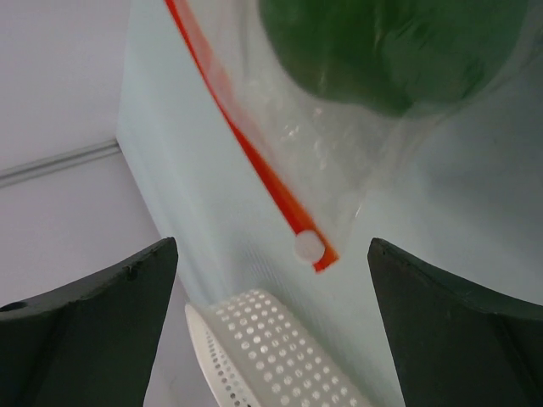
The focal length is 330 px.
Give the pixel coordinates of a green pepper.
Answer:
(399, 51)

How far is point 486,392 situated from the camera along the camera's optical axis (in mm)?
70

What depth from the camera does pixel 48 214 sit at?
0.770m

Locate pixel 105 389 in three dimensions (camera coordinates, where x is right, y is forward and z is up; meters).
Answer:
(-0.046, 0.089, -0.050)

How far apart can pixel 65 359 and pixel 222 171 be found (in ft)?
1.074

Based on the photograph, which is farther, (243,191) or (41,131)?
(41,131)

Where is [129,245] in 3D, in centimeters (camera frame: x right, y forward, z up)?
(-36.8, 83.7, -10.2)

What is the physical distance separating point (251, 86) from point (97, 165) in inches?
27.58

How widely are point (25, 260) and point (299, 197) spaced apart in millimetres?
745

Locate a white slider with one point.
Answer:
(307,246)

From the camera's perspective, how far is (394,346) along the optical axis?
122 millimetres

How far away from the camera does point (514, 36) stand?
0.119 meters

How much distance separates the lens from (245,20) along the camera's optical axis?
262mm

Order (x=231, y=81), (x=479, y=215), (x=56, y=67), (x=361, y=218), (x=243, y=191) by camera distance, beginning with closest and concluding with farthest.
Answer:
(x=479, y=215) → (x=361, y=218) → (x=231, y=81) → (x=243, y=191) → (x=56, y=67)

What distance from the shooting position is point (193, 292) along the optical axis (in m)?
0.744

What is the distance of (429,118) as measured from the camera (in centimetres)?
16.3

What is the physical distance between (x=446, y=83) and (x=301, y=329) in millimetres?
263

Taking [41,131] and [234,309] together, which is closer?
[234,309]

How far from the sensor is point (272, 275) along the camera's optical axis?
368 millimetres
